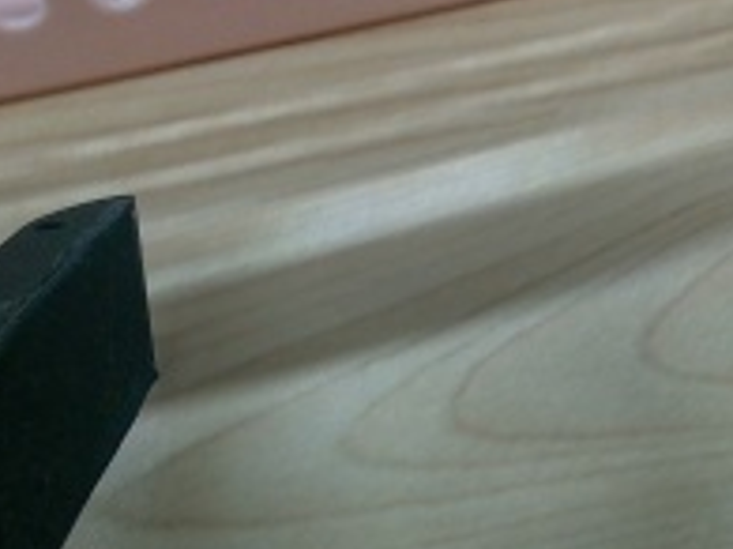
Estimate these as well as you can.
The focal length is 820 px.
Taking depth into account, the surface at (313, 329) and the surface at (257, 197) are 24 mm apart.
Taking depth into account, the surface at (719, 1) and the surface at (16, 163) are 127 mm apart.
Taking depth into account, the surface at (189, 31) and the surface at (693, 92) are 86 mm apart.
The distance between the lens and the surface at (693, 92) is 138 mm.
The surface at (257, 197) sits 129 mm from the camera.
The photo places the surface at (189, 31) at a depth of 131 mm.
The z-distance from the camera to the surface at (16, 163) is 131 mm.
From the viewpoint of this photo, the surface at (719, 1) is 148 mm away.
